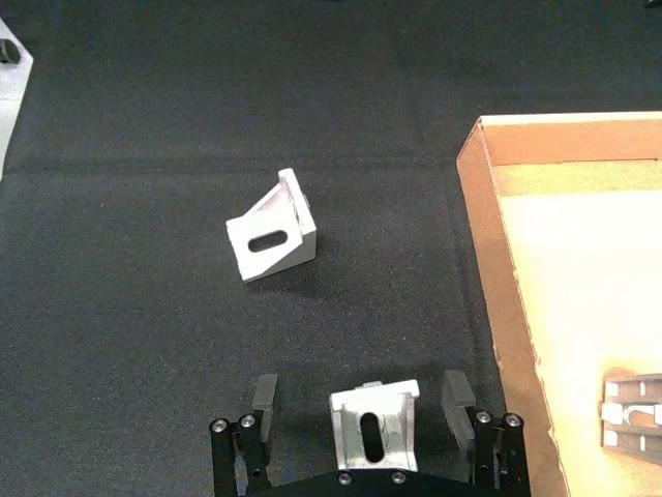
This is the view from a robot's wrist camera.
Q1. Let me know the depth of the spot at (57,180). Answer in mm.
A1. 232 mm

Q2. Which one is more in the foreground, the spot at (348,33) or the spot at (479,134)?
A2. the spot at (479,134)

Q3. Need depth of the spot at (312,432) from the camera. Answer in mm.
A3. 192 mm

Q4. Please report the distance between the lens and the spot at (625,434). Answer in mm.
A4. 182 mm

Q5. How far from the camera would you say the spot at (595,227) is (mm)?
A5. 239 mm

